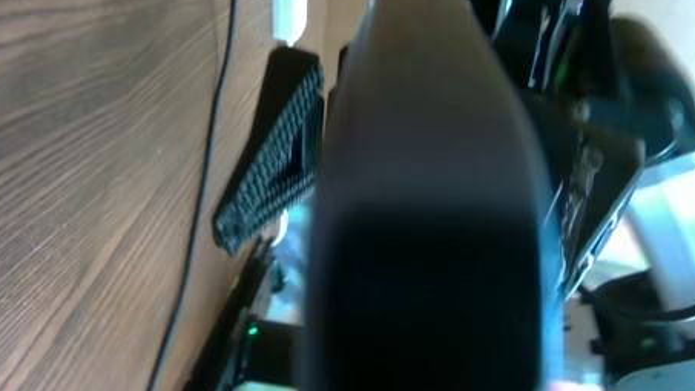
Q1. I need to know which of the spot at pixel (197,298) and the spot at pixel (651,313) is farther from the camera.
A1. the spot at pixel (197,298)

Q2. As seen in the photo, which lies farther from the camera: the spot at pixel (46,371) or the spot at pixel (198,134)?
A2. the spot at pixel (198,134)

Q3. is the spot at pixel (260,256) more distant from the lens than the spot at pixel (215,22)
Return a boolean.
A3. true

Q4. what is distance between the spot at pixel (46,371) and the spot at pixel (197,298)
[m]
A4. 0.189 metres

Q5. Could you estimate how far the spot at pixel (195,266) is from the camera (m)?
A5. 0.416 metres

Q6. How far is the spot at pixel (215,22) from the spot at pixel (195,266) (m)?
A6. 0.193 metres

